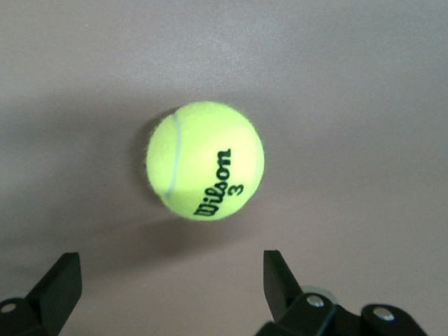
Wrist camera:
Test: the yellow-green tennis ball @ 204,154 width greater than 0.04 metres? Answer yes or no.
yes

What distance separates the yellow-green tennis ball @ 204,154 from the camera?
154 millimetres

